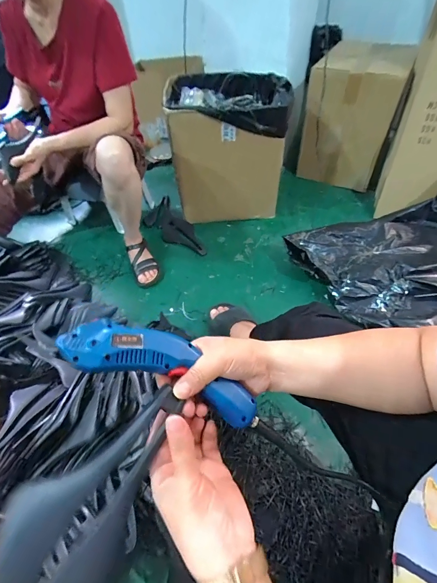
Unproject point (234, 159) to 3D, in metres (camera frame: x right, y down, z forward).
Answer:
(0.051, -0.431, 0.989)

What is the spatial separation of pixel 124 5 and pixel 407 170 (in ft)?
4.78

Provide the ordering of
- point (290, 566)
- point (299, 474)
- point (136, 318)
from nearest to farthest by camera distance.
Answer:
1. point (290, 566)
2. point (299, 474)
3. point (136, 318)

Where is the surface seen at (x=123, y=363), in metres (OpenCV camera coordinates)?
(-0.089, 0.068, 0.285)

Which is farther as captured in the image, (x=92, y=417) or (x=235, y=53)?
(x=235, y=53)

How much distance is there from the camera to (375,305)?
858 millimetres

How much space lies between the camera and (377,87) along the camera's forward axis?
37.85 inches

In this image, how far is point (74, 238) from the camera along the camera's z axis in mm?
1143

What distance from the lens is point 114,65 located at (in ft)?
2.69

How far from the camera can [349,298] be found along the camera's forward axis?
34.27 inches

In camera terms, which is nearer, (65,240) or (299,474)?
(299,474)

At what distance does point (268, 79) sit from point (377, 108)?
0.40 metres

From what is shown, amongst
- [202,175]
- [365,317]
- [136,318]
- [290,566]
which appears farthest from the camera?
[202,175]

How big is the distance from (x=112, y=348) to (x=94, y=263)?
875 mm

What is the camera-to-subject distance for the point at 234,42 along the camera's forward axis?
0.92 metres

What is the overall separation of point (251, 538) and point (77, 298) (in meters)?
0.82

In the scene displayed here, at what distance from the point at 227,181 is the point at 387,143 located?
0.83m

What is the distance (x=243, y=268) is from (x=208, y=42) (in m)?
0.73

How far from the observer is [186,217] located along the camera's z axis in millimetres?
1178

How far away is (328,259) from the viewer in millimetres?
943

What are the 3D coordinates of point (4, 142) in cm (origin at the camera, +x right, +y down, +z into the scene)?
(-52.3, -36.4, 73.8)

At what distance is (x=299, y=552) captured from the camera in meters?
0.56
